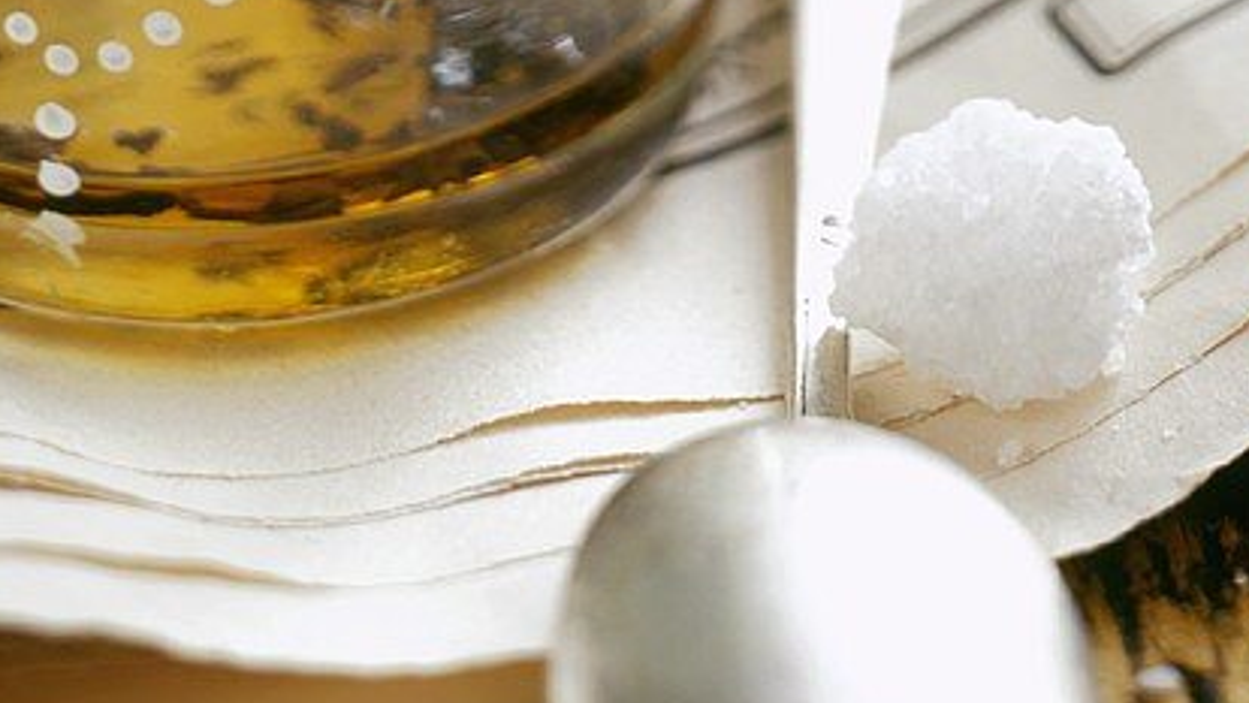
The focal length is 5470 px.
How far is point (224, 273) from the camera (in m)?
0.283
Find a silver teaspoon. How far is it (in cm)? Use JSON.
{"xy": [816, 550], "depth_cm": 25.6}
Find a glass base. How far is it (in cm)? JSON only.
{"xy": [230, 215], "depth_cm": 28.1}
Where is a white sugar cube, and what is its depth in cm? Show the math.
Pixel: (1000, 254)
Endpoints: (834, 276), (1153, 242)
Apparent size = √((1153 − 834)² + (276 − 242)²) = 321 px
Physical size ≈ 1.6 cm
Depth = focal length × physical size ÷ apparent size = 5470 × 1.6 ÷ 321 = 27.3 cm
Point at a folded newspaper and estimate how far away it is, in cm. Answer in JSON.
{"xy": [40, 553], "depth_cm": 26.1}
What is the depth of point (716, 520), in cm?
25.8
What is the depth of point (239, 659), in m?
0.257
